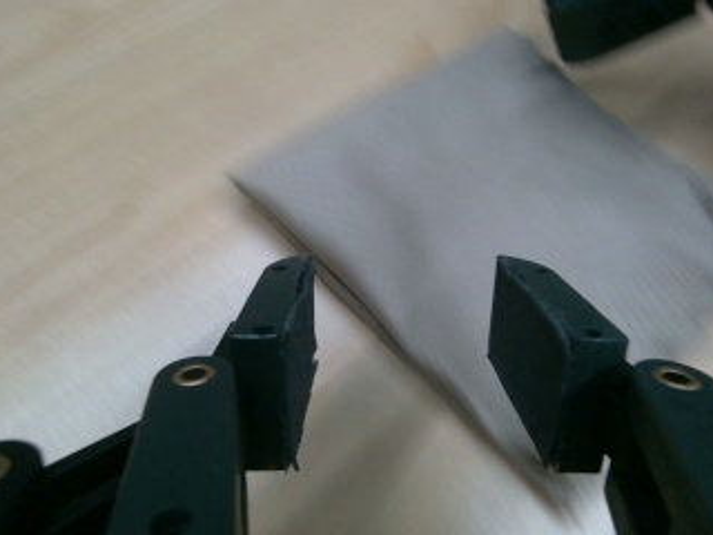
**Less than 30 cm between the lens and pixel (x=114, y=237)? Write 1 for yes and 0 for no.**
1

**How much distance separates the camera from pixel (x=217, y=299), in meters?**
About 0.134 m from the camera.

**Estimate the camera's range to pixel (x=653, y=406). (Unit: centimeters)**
Approximately 6.0 cm.

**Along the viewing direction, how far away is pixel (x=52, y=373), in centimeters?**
About 12.1 cm.

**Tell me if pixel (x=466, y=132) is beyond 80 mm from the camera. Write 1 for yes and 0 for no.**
1

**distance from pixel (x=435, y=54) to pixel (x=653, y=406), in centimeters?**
About 16.9 cm apart.

